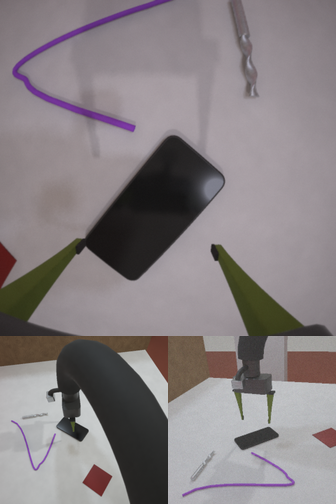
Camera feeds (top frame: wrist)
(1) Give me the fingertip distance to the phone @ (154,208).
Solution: 6 cm
